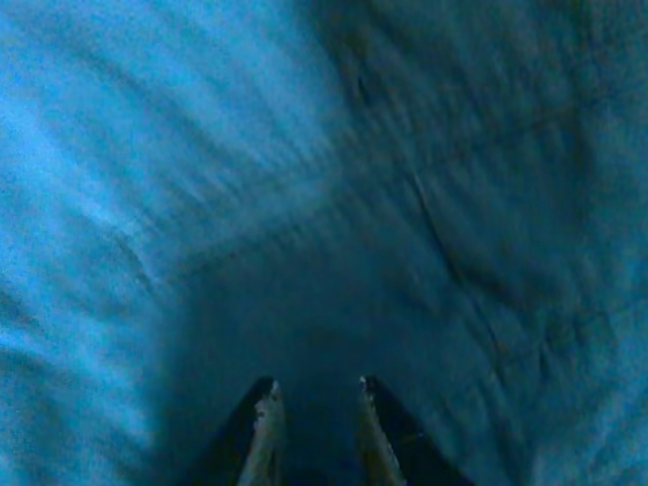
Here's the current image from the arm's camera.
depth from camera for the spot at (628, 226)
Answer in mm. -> Maybe 128 mm.
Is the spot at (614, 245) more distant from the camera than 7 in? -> no
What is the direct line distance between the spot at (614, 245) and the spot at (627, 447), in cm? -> roughly 6 cm
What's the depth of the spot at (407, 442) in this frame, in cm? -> The depth is 7 cm.
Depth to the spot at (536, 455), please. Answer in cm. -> That's 13 cm.
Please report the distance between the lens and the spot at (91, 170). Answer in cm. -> Close to 11 cm.
